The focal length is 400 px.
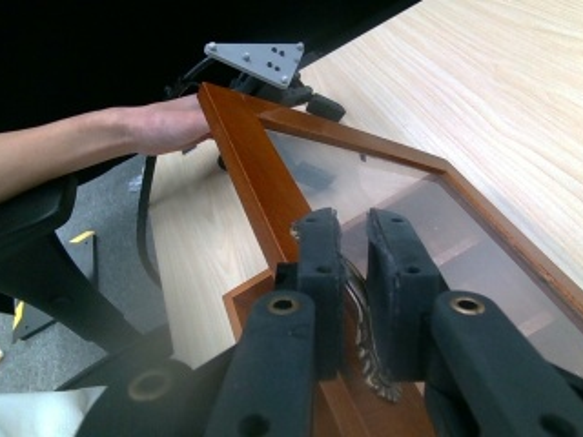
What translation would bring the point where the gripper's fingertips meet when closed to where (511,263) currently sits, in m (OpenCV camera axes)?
(0.131, 0.023, 0.143)

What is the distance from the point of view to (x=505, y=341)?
2.35 inches

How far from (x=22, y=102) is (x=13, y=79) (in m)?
0.036

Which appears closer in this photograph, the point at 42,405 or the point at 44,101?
the point at 42,405

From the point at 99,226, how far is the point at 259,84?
160.6cm

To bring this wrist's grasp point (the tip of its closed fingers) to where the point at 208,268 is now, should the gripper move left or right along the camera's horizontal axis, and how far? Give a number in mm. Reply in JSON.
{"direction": "left", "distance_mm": 99}

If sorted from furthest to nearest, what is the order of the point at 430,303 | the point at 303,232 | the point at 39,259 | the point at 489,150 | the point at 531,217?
1. the point at 39,259
2. the point at 489,150
3. the point at 531,217
4. the point at 303,232
5. the point at 430,303

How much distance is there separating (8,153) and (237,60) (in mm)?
247

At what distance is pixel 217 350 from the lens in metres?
0.350

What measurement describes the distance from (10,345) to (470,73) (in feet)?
5.840

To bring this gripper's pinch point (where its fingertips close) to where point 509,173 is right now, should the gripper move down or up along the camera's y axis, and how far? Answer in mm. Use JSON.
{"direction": "up", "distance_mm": 46}

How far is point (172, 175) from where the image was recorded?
0.520 m

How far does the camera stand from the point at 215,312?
373 millimetres

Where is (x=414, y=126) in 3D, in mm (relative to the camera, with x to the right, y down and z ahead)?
(130, -97, 410)

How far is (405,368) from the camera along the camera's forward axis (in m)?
0.083

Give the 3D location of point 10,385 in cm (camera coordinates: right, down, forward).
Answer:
(-96.6, 57.4, 141.8)

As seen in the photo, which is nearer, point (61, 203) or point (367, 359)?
point (367, 359)

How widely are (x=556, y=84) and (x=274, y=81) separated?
277mm

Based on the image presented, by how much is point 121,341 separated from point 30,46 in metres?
0.444

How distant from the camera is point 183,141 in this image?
381 millimetres

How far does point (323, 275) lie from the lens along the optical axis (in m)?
0.080

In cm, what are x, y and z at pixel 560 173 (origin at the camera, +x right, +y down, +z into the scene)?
(22.6, -3.8, 31.7)

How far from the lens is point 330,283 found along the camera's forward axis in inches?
3.15

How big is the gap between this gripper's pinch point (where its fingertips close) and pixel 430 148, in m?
0.309

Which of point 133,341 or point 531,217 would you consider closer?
point 531,217

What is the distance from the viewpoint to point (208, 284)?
1.294 ft

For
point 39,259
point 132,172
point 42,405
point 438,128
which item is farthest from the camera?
point 132,172
